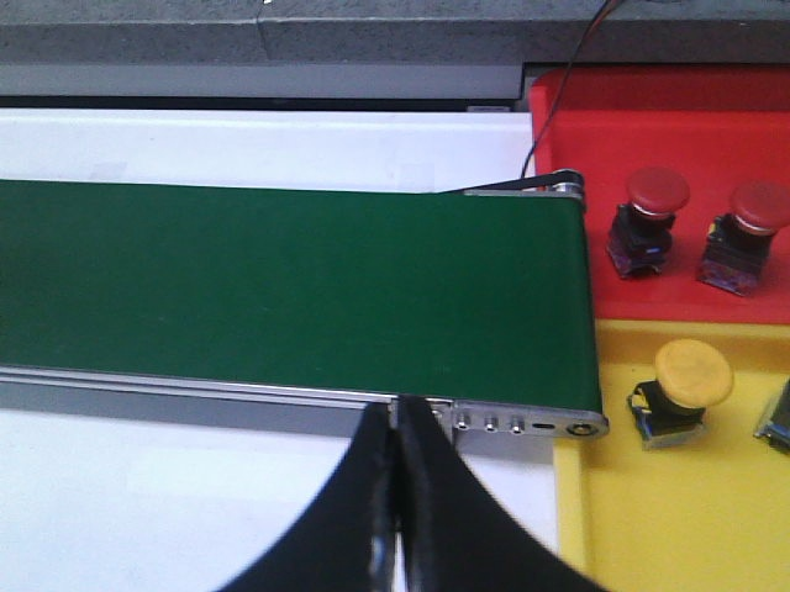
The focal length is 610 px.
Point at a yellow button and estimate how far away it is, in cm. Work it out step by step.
Pixel: (693, 370)
Edges: (694, 339), (694, 407)
Size in pixels = 407 - 339 = 68 px
Physical size ~ 3.7 cm
Depth = focal length * physical size / size in pixels = 610 * 3.7 / 68 = 33.2 cm
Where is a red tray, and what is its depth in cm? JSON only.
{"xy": [714, 123], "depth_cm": 52.2}
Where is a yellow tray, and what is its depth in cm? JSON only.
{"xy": [689, 517], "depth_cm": 34.4}
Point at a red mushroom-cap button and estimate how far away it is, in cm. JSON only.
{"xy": [659, 191], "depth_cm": 38.3}
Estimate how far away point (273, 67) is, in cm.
55.2
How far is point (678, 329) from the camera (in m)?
0.382
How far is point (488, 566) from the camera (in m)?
0.064
